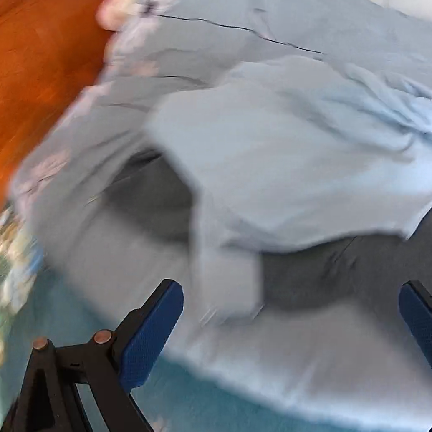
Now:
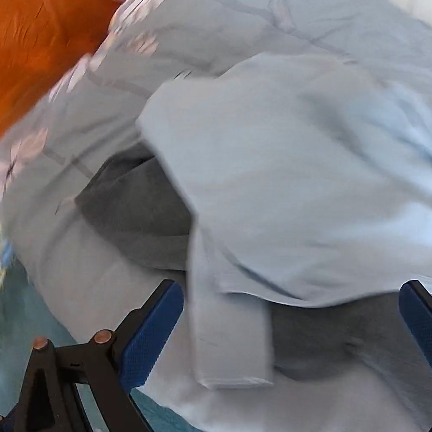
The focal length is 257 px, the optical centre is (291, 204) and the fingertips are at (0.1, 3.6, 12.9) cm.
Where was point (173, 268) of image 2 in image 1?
[183, 233]
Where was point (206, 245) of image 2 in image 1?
[208, 210]
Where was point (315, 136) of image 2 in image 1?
[291, 119]
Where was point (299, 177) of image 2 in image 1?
[279, 152]
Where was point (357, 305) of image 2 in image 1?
[337, 245]
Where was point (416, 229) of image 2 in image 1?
[383, 179]
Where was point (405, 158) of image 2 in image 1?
[367, 124]
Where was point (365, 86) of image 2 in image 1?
[331, 74]
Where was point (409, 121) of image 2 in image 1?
[367, 94]
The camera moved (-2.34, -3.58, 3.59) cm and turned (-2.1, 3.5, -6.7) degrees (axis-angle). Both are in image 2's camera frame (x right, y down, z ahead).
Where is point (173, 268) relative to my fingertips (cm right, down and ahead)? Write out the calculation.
In image 1: (183, 233)
Lens distortion: large, but it has little effect on this depth
With the camera's turn undone = (183, 233) rotated by (2.1, -3.5, 6.7) degrees = (162, 210)
Disparity in y = 210 - 268 = -58 px
Pixels from centre = 210 - 204 = 6 px
Depth = (focal length · move down - pixels from centre · move ahead) / disparity = (257 · (-3.58) - 6 · 3.59) / (-58) = (-920.06 - 21.54) / (-58) = -941.6 / (-58) = 16.2 cm
Right of the camera ≈ -8.2 cm
Down from the camera ≈ 4.4 cm
Offset = (right, down, depth) - fingertips = (-8.2, 4.4, 16.2) - (0.1, 3.6, 12.9) = (-8.3, 0.8, 3.3) cm
Between the fingers? no
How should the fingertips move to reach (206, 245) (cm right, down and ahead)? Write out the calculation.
In image 1: (208, 210)
Lens distortion: small
With the camera's turn undone = (208, 210) rotated by (2.1, -3.5, 6.7) degrees = (191, 190)
Disparity in y = 190 - 245 = -55 px
Pixels from centre = 190 - 204 = -14 px
Depth = (focal length · move down - pixels from centre · move ahead) / disparity = (257 · (-3.58) - (-14) · 3.59) / (-55) = (-920.06 - (-50.26)) / (-55) = -869.8 / (-55) = 15.8 cm
Right of the camera ≈ -5.5 cm
Down from the camera ≈ 2.7 cm
Offset = (right, down, depth) - fingertips = (-5.5, 2.7, 15.8) - (0.1, 3.6, 12.9) = (-5.6, -0.9, 2.9) cm
Between the fingers? no
